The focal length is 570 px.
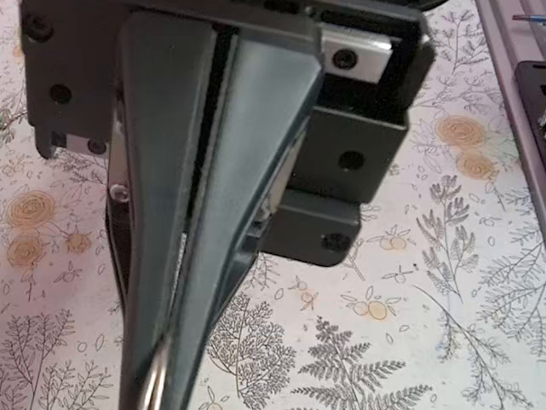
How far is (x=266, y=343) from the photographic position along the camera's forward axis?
365 mm

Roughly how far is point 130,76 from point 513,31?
0.586 metres

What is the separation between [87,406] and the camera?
1.069 ft

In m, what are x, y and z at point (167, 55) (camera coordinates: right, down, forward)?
(-0.024, -0.030, 0.120)

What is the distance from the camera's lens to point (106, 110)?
0.486 feet

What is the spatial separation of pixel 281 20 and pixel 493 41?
1.765 feet

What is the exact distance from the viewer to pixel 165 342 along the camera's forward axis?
99 millimetres

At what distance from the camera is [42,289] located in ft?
1.233

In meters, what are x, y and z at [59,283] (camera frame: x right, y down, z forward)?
(-0.152, 0.052, 0.381)

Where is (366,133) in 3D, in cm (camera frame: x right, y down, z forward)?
(2.2, -1.8, 15.8)

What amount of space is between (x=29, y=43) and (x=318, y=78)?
2.76 inches

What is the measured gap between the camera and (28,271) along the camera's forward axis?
0.385 m

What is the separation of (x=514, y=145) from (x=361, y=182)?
0.382 metres

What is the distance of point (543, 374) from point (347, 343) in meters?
0.108

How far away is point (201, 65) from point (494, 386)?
302mm

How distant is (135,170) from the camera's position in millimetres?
110

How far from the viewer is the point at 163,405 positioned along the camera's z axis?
95 mm

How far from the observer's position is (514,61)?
1.932ft
